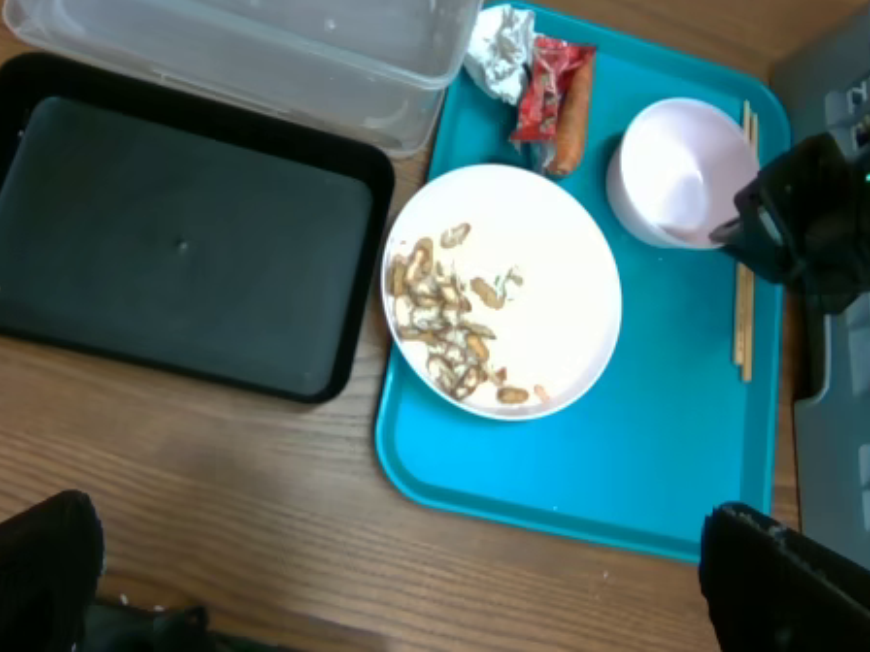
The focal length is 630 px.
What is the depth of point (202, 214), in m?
0.449
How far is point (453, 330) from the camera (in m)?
0.443
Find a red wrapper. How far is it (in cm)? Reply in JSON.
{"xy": [560, 57], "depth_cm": 50.2}
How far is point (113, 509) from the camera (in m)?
0.398
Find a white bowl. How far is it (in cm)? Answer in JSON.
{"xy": [684, 163], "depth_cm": 52.3}
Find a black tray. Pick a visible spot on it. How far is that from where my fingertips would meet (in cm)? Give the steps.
Where the fingertips would meet: pixel (397, 528), depth ≈ 9.5 cm
Black tray: pixel (158, 226), depth ≈ 44.1 cm
Ahead = object depth − fingertip depth = 44.1 − 9.5 = 34.6 cm
Right of the fingertips ≈ -17.1 cm
Down from the fingertips ≈ -8.9 cm
Total distance = √(ahead² + right² + down²) = √(34.6² + (-17.1)² + (-8.9)²) = 39.6 cm
